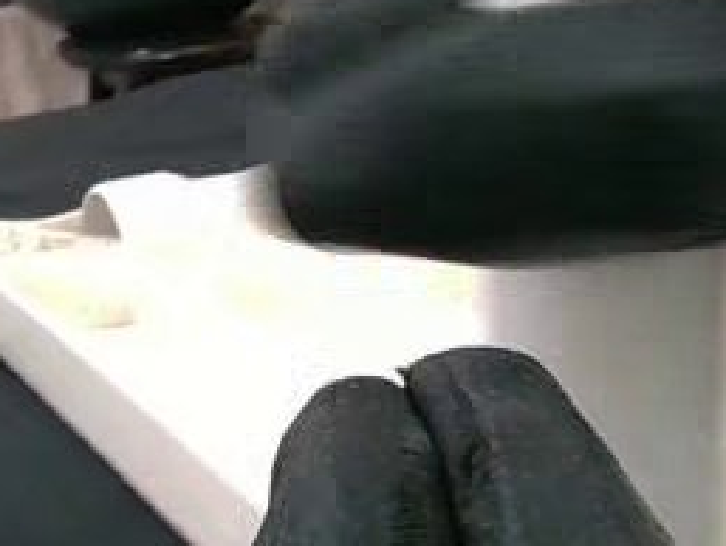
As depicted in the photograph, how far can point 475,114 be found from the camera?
0.112 meters

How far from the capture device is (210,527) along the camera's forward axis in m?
0.289

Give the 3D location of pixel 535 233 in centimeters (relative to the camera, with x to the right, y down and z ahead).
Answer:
(1.7, -0.4, 11.7)

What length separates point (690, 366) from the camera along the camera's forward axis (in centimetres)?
14.6

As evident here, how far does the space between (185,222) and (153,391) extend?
0.131 meters

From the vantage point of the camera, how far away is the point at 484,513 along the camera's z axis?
0.229ft

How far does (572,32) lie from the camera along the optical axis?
11.4 cm

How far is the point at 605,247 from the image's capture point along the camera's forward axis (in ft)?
0.389

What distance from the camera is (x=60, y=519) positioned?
32.2cm

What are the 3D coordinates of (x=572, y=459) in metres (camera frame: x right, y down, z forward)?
(0.014, 0.012, 0.074)

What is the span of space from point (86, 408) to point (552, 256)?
0.255m

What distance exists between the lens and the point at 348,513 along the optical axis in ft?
0.230

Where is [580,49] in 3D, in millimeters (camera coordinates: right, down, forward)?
(21, -22, 113)

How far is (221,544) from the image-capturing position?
0.287 m
